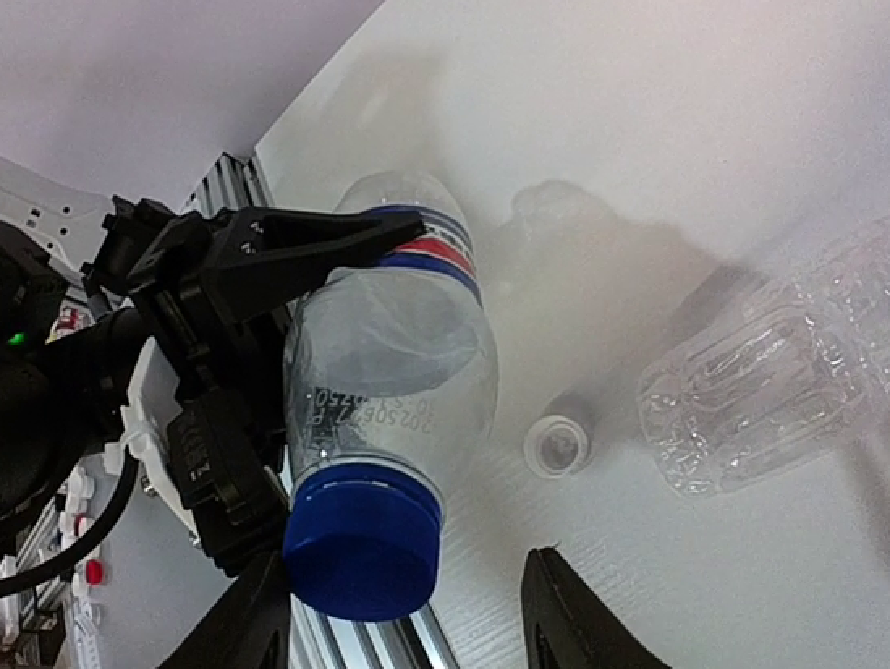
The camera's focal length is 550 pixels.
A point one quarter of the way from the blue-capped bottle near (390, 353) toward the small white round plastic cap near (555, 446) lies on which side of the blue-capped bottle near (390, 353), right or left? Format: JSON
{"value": "right"}

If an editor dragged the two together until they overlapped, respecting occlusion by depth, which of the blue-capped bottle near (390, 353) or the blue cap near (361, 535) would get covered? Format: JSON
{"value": "the blue-capped bottle"}

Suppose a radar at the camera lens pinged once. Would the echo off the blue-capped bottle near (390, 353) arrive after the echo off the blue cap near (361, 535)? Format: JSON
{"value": "yes"}

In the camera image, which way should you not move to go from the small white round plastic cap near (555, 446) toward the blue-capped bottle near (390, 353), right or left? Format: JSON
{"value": "right"}

